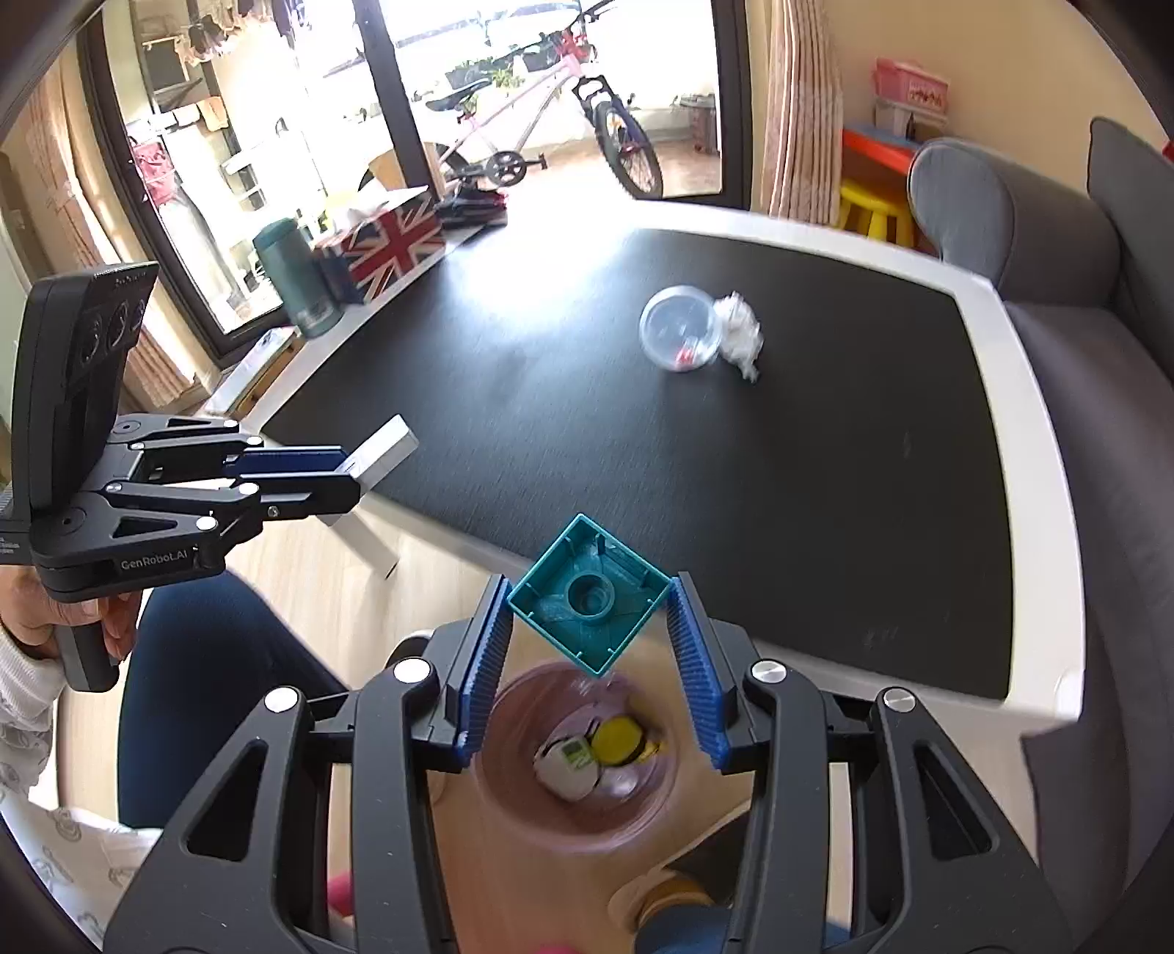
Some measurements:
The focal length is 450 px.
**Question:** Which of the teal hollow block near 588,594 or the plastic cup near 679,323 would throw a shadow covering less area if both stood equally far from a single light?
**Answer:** The teal hollow block

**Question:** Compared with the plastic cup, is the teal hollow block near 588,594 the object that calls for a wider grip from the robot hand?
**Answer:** No

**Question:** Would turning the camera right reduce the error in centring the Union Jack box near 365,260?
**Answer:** No

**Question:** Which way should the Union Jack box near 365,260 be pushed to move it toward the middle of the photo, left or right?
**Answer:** Right

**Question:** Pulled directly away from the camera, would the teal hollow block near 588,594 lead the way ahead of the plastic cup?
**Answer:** No

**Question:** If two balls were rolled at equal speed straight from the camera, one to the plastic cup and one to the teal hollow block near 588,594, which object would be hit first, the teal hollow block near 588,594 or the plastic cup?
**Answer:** The teal hollow block

